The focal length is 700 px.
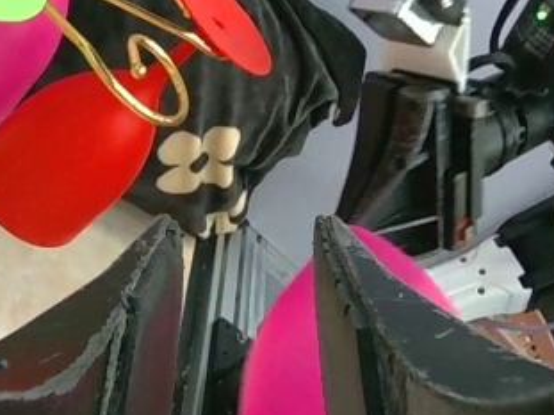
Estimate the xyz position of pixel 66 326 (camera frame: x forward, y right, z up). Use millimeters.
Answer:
(88, -26, -15)

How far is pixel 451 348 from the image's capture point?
0.081 m

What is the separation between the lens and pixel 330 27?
2.527 feet

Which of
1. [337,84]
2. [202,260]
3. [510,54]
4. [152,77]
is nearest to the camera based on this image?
[152,77]

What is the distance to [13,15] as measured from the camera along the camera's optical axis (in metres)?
0.198

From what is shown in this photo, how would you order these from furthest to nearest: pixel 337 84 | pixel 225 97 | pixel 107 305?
1. pixel 337 84
2. pixel 225 97
3. pixel 107 305

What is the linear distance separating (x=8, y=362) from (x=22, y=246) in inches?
23.67

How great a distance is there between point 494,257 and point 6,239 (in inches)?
18.13

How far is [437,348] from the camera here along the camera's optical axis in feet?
0.267

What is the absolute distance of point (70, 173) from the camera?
37.5 centimetres

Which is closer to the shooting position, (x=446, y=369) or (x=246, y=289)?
(x=446, y=369)

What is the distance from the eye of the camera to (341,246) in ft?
0.402

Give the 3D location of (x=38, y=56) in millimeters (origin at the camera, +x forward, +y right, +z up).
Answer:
(409, -145, 92)

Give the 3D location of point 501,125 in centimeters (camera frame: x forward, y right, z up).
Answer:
(42.3, 13.5, 5.0)

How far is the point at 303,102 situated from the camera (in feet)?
2.492

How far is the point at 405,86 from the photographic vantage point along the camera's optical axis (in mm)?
395

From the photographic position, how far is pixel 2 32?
385 mm

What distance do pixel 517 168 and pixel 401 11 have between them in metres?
0.634

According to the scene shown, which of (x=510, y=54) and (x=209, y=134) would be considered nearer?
(x=510, y=54)

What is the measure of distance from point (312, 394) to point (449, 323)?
239mm

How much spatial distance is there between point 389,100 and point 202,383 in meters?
0.434

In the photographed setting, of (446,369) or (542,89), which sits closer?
(446,369)

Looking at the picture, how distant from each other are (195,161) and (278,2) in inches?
7.40
